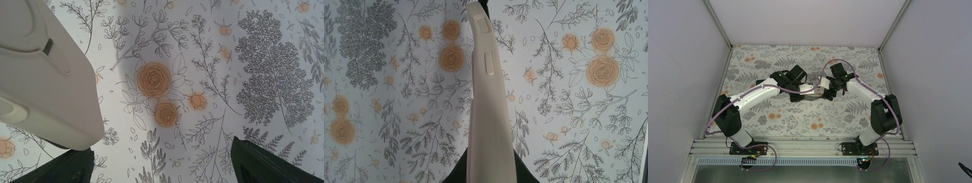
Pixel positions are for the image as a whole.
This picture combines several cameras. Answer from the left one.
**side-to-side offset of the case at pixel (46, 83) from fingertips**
left 0.051 meters

